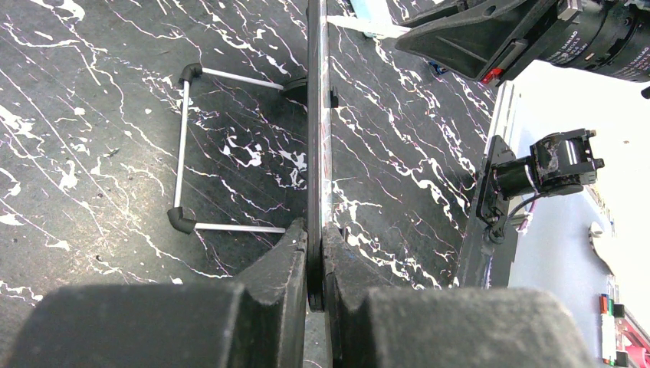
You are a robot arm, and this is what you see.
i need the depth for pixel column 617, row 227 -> 91.5 cm
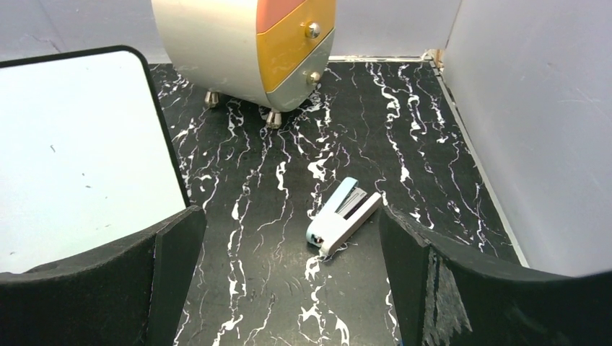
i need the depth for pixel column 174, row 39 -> 41.6 cm
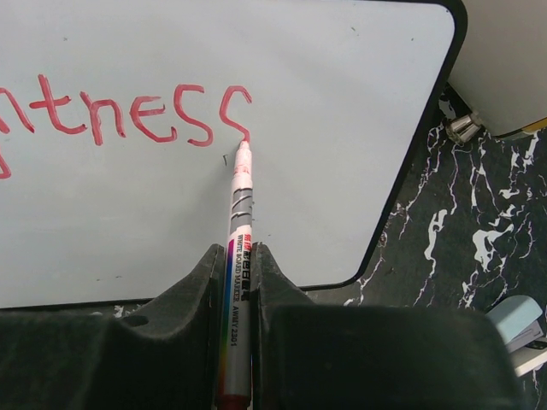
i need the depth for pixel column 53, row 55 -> 14.7 cm
